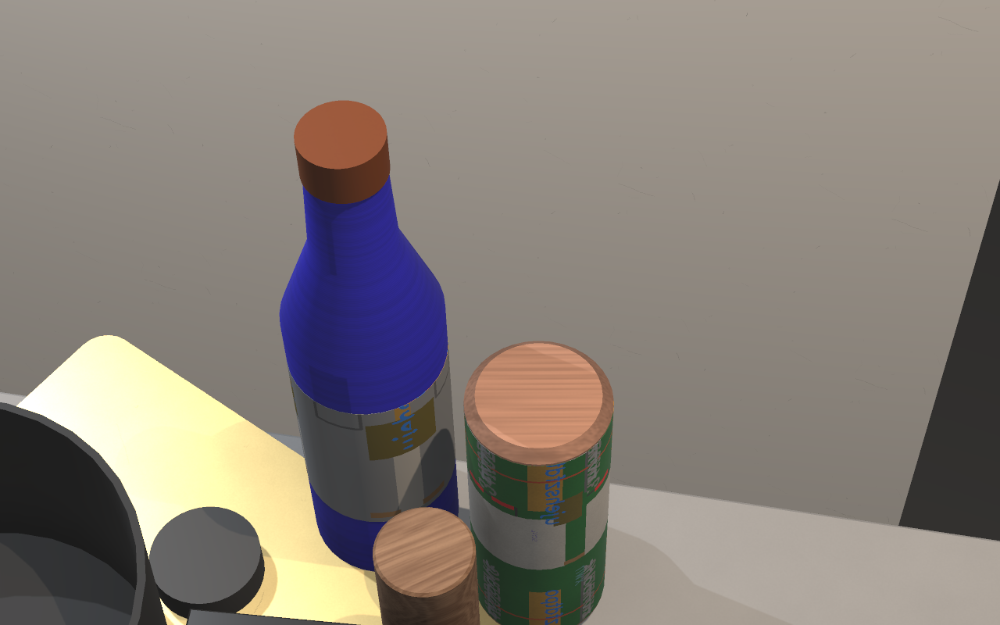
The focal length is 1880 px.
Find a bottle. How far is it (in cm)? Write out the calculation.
Pixel: (364, 341)
Edge pixels: (284, 348), (445, 319)
Span in the image = sqrt((445 - 284)**2 + (348 - 319)**2) = 164 px
Actual span ~ 5.8 cm
Distance = focal length * actual span / span in the image = 1880 * 5.8 / 164 = 66.5 cm
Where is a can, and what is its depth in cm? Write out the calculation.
Pixel: (539, 482)
Edge pixels: (468, 482), (608, 482)
Span in the image = 608 - 468 = 140 px
Actual span ~ 5.1 cm
Distance = focal length * actual span / span in the image = 1880 * 5.1 / 140 = 68.5 cm
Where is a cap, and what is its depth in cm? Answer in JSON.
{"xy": [207, 562], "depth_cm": 75.6}
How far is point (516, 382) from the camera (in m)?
0.662
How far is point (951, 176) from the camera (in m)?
1.069
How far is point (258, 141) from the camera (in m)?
1.159
